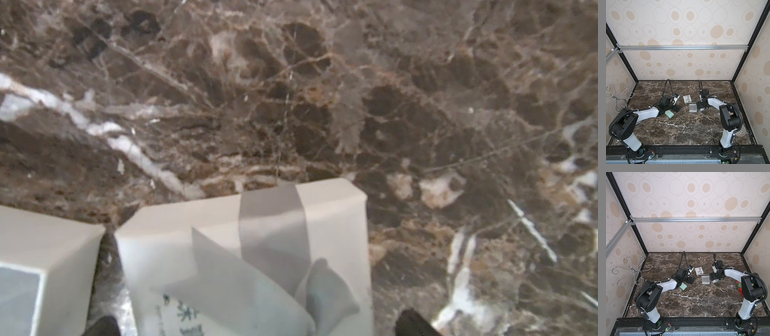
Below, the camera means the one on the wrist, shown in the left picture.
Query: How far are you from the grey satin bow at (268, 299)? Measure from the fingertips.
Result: 0.6 inches
